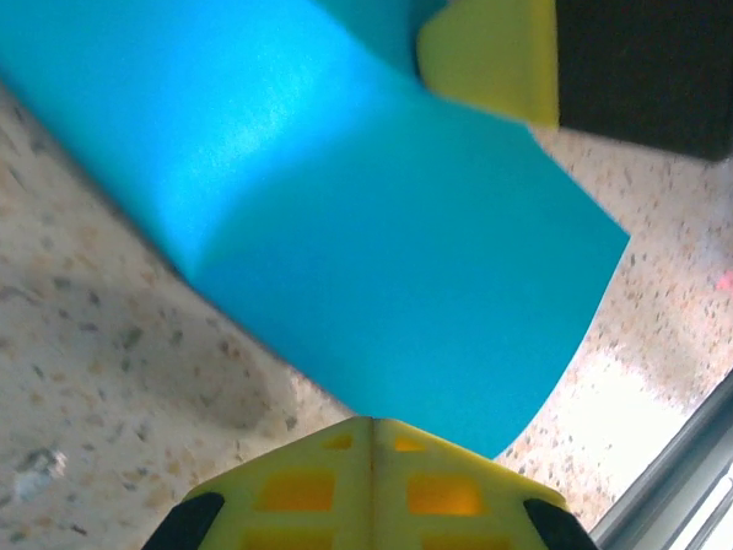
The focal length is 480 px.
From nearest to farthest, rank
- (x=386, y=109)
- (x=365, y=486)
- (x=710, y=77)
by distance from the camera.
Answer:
(x=365, y=486) < (x=710, y=77) < (x=386, y=109)

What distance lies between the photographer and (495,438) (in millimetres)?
133

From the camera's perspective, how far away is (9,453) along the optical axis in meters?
0.083

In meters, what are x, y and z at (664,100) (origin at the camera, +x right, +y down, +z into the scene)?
(0.057, -0.033, 0.090)

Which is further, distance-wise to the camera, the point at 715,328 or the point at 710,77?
the point at 715,328

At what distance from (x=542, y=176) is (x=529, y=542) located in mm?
112

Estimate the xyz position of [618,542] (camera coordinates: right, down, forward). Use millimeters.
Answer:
(95, 101, 180)

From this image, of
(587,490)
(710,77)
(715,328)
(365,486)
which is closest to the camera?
(365,486)

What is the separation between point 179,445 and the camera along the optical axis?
0.098 m

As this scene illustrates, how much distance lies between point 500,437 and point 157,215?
10.5 centimetres

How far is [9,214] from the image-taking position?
8.1 centimetres

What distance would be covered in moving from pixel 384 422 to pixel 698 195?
18.0 cm

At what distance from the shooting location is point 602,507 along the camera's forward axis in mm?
172

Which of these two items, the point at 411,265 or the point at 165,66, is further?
the point at 411,265

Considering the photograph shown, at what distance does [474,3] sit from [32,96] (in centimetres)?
8.6

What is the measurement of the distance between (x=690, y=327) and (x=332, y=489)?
7.36 inches

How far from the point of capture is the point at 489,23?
0.098 m

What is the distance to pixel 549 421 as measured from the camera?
0.154m

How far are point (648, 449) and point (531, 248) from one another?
10.8 centimetres

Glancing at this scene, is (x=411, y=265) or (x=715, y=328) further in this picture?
(x=715, y=328)

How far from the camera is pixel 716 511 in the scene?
0.216m

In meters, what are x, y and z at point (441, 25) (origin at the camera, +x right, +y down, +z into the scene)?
(0.017, -0.057, 0.108)

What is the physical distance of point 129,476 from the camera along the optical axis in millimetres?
93
